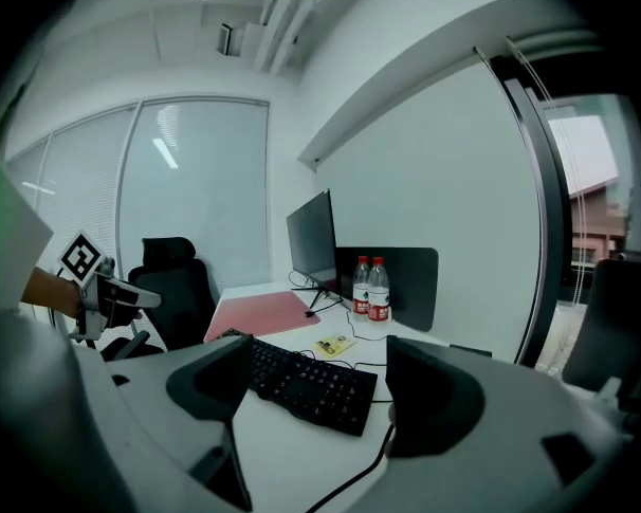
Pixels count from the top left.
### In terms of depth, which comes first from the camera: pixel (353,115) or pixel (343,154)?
pixel (353,115)

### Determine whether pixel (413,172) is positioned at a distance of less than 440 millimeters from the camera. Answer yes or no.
no

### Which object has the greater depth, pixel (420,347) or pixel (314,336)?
pixel (314,336)

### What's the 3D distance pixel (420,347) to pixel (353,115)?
1077 millimeters

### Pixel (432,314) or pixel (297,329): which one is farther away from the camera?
pixel (297,329)

